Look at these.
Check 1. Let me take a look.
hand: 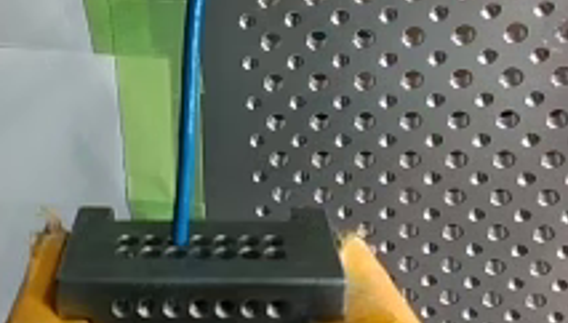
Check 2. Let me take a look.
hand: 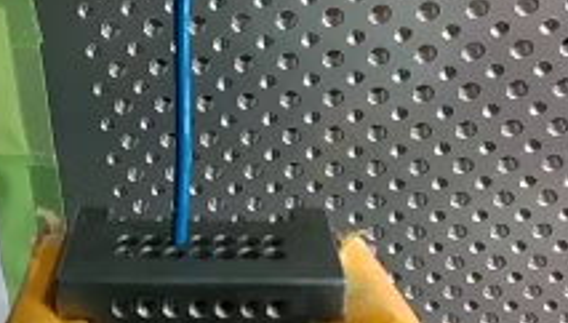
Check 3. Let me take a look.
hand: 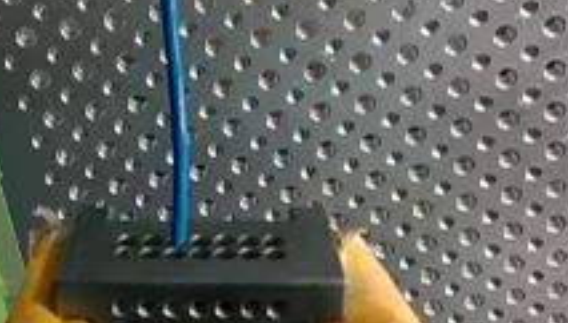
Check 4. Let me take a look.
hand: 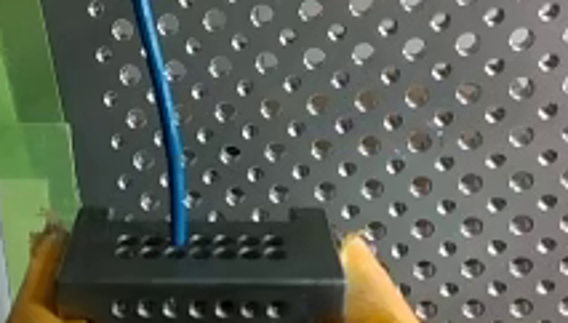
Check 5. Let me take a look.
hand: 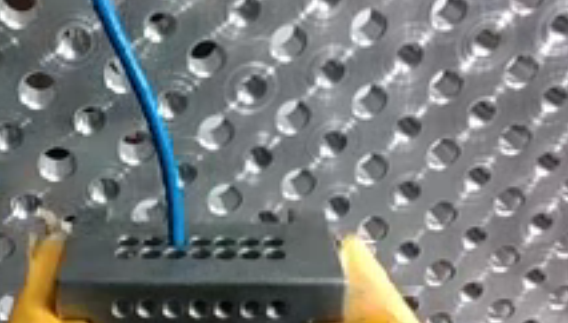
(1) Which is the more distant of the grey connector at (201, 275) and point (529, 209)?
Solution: My answer is point (529, 209).
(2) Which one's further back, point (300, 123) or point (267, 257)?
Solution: It would be point (300, 123).
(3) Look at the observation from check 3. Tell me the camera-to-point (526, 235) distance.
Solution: I'd say 40.4 cm.
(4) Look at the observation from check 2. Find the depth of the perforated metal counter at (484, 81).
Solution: The perforated metal counter at (484, 81) sits about 37.4 cm away.
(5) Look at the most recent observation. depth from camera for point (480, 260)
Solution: Estimated at 24.4 cm.
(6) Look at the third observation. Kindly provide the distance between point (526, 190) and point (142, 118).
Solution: They're about 18.2 cm apart.
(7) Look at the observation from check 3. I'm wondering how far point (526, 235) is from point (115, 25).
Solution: Close to 22.0 cm.
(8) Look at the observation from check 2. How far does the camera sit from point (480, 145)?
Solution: Depth: 39.3 cm.
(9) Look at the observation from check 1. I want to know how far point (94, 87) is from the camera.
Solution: Roughly 37.6 cm.
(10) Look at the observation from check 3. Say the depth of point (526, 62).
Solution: 36.0 cm from the camera.
